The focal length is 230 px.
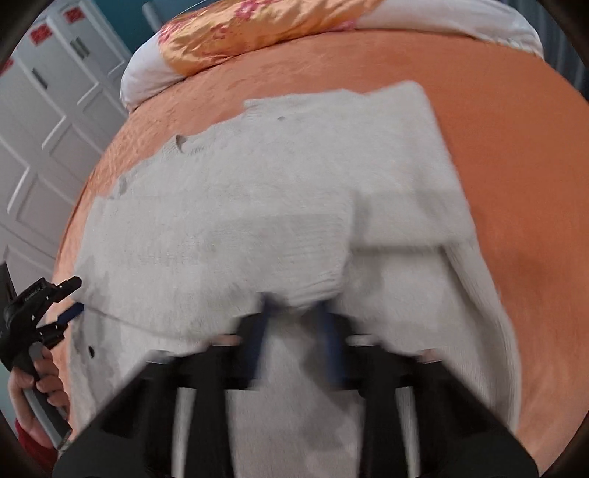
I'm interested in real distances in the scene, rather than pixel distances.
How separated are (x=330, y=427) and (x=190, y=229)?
0.556 feet

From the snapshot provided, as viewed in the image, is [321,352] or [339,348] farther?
[321,352]

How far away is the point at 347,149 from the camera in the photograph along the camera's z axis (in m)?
0.16

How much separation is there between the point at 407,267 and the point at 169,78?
90.0cm

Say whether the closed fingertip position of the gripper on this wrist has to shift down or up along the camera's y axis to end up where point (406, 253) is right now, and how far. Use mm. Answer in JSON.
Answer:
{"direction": "up", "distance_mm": 30}

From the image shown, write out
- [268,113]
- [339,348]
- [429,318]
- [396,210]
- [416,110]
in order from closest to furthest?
[339,348]
[429,318]
[396,210]
[416,110]
[268,113]

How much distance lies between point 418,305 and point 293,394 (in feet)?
0.28

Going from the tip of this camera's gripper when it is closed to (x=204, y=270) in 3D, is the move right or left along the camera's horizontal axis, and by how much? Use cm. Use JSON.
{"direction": "left", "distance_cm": 6.4}

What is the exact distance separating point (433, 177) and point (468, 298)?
0.08 meters

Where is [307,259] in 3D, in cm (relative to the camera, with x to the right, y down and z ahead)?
(0.8, 1.0, 13.2)

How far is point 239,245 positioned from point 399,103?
0.622ft

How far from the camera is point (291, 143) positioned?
185 millimetres

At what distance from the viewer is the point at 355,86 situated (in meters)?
0.22

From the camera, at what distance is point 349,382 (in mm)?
64

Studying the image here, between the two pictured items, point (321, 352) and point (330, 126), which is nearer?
point (321, 352)

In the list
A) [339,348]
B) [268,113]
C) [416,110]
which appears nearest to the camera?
[339,348]

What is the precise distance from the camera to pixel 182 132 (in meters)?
0.30

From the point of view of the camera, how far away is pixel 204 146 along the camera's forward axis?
23.7cm

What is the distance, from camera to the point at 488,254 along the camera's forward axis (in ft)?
0.33

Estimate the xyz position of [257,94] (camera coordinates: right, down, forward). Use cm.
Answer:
(-5.3, -21.8, 27.9)

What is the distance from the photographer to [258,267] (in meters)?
0.14

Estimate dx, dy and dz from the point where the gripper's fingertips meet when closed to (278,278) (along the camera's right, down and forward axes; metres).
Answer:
(-0.010, -0.015, 0.003)

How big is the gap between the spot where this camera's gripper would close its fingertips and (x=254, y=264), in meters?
0.04

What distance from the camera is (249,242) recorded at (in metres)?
0.15

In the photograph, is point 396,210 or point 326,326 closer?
point 326,326

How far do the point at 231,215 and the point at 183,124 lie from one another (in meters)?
0.29

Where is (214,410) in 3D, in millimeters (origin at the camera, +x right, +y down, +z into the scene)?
(-22, 47, 47)
